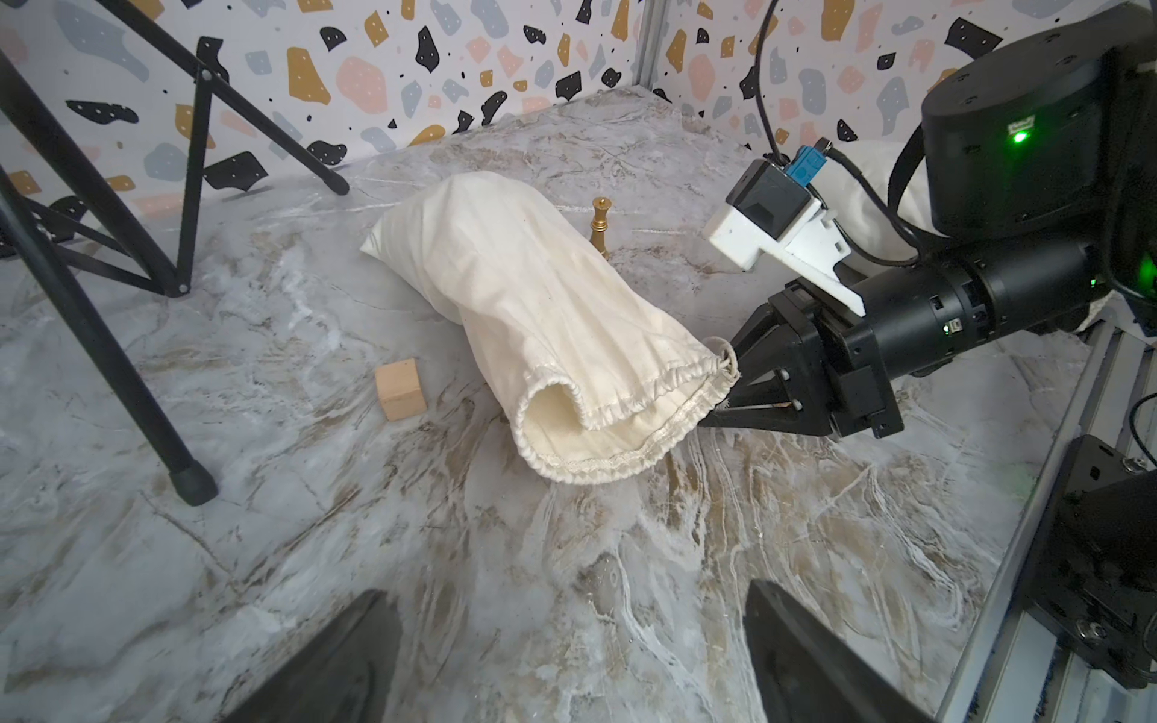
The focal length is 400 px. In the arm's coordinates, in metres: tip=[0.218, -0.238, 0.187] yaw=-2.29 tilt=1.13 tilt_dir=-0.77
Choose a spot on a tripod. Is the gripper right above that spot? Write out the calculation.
Tripod: at (130, 237)
Spot straight below the gripper: (538, 667)
Gap right in the image ≈ -0.311 m
Gap up in the image ≈ 0.238 m
Image right, in the arm's axes = (cos(yaw), sin(yaw)) = (cos(-2.29), sin(-2.29)) = (-0.659, -0.752)
Image up, in the arm's axes = (-sin(yaw), cos(yaw)) = (0.752, -0.659)
Move = gap right · image right + gap up · image up = -0.311 · (-0.659, -0.752) + 0.238 · (0.752, -0.659) = (0.384, 0.077) m
Target = tip + move = (0.218, -0.238) + (0.384, 0.077) = (0.602, -0.161) m
Distance to move = √(0.384² + 0.077²) = 0.392 m
Lined up (within 0.02 m)? 0.392 ≥ 0.02, so no
